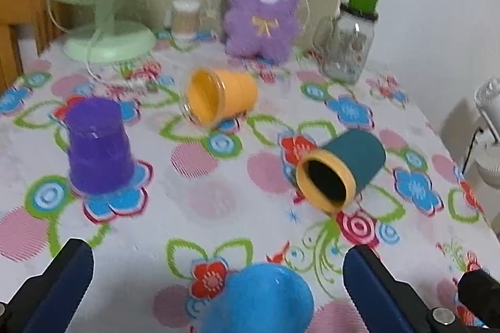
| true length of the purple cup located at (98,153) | 0.092 metres |
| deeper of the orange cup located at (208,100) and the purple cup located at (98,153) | the orange cup |
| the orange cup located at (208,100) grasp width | 0.064 metres |
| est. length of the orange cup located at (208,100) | 0.091 metres |
